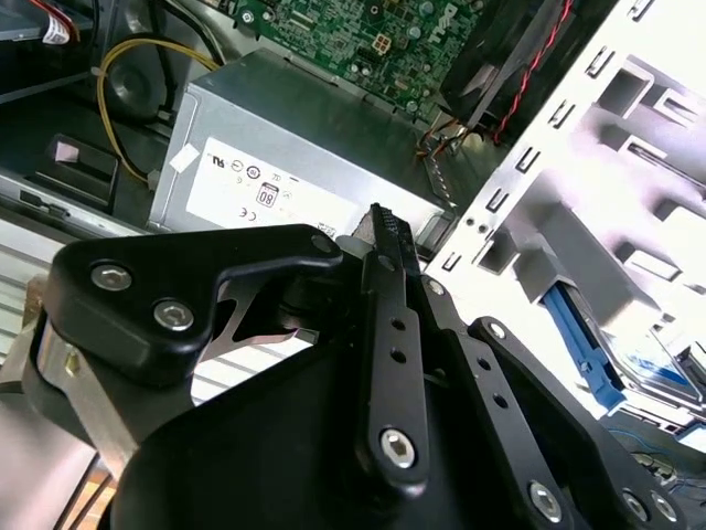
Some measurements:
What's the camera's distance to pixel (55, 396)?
3.2 in
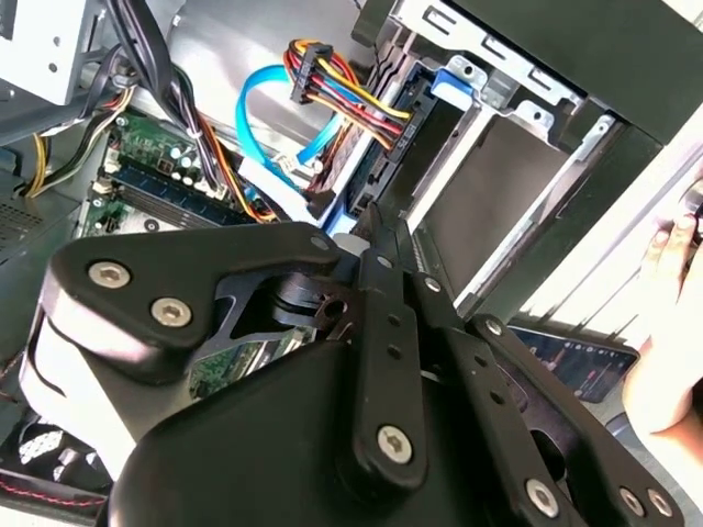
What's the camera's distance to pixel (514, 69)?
6.4 in
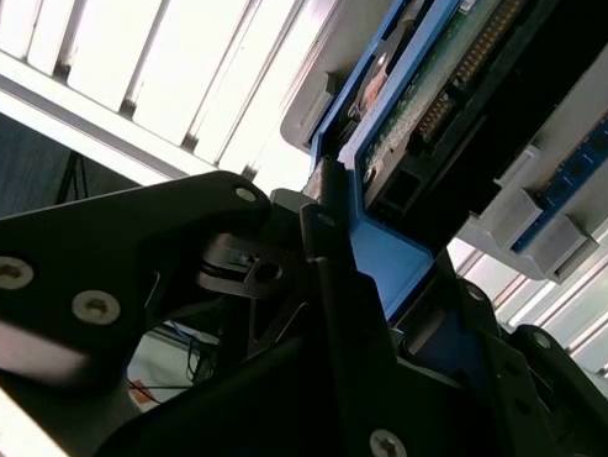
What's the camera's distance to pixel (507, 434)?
2.9 in
